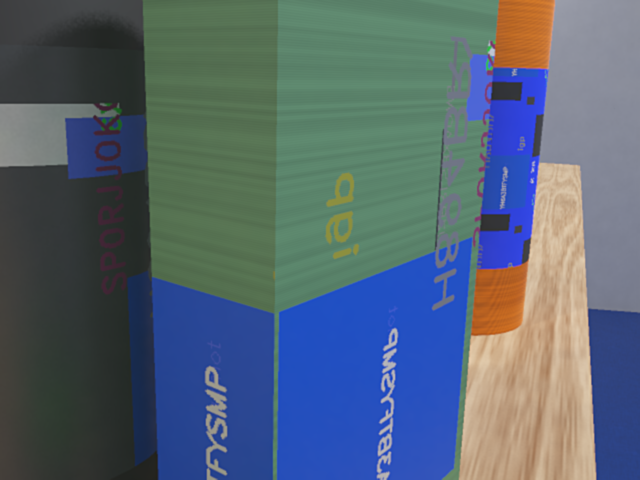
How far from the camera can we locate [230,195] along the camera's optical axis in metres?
0.139

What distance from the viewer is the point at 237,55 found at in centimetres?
13.1

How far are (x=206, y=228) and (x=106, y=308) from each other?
45 mm

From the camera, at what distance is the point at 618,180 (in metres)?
3.110

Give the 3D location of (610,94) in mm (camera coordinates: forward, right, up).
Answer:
(3032, 1269, 635)

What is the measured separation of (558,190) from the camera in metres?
0.913

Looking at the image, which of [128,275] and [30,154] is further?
[128,275]

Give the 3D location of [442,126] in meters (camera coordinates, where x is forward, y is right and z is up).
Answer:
(0.180, 0.032, 0.029)

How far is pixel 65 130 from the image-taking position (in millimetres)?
158

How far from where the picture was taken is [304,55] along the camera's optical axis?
13.1 centimetres

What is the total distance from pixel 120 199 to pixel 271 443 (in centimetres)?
7.1

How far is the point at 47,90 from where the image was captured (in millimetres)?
154

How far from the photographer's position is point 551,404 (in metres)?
0.319

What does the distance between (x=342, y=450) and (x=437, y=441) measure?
0.054 metres

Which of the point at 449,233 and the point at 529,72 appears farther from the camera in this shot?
the point at 529,72

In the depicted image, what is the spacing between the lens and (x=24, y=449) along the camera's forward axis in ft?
0.559

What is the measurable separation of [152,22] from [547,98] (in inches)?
124.75

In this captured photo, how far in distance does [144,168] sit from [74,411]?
63 millimetres

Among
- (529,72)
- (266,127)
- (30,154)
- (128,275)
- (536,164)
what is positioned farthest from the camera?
(536,164)

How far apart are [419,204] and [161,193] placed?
6.5 cm

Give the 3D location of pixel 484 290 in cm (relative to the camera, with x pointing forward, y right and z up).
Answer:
(39.4, 9.3, -2.9)

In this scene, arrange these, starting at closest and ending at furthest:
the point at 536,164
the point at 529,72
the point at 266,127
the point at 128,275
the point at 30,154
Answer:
the point at 266,127, the point at 30,154, the point at 128,275, the point at 529,72, the point at 536,164

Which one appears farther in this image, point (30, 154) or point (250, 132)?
point (30, 154)
